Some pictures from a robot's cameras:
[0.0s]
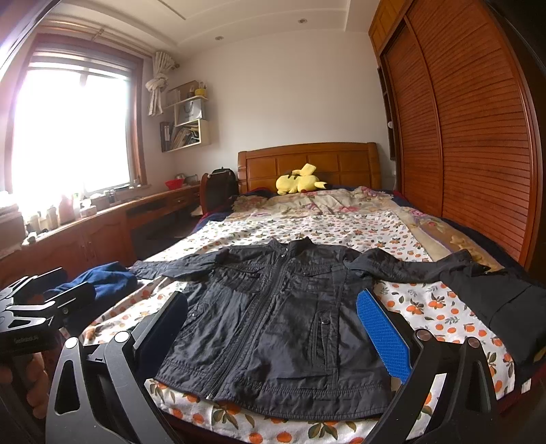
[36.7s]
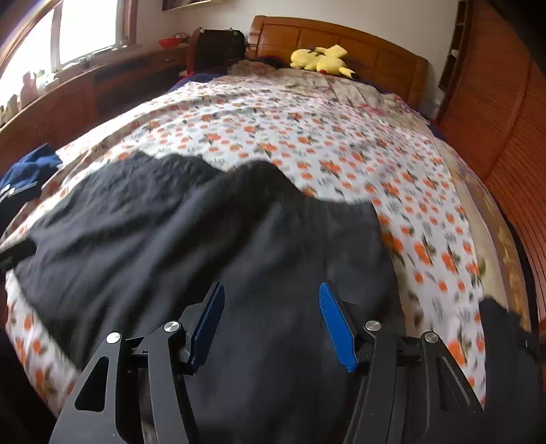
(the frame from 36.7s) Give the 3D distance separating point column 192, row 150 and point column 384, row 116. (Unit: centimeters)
90 centimetres or so.
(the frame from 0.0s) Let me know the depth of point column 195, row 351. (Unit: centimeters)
Point column 195, row 351 sits about 33 centimetres away.
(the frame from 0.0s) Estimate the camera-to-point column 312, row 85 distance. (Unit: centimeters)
The camera is 182 centimetres from point column 312, row 85.
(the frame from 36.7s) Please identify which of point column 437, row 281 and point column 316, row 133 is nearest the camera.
That's point column 437, row 281.
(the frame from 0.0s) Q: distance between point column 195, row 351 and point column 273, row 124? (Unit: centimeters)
My estimate is 221 centimetres.
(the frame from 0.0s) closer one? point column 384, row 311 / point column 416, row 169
I'd say point column 384, row 311.
